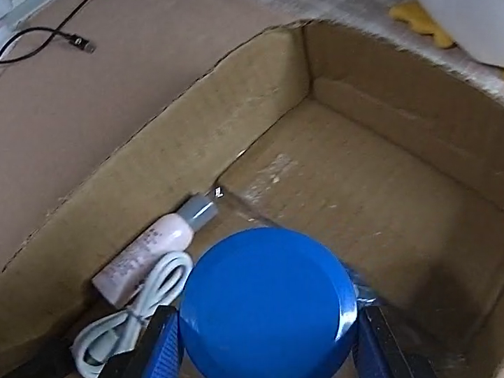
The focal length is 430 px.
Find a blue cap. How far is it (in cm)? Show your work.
Position in the image: (270, 304)
Edge pixels: (180, 315), (356, 315)
Apparent span = 356 - 180 = 176 px
True span ≈ 4.7 cm
Distance from the camera = focal length · true span / apparent span = 430 · 4.7 / 176 = 11.5 cm
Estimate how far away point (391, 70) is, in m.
0.202
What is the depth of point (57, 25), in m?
0.375
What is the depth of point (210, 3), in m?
0.343
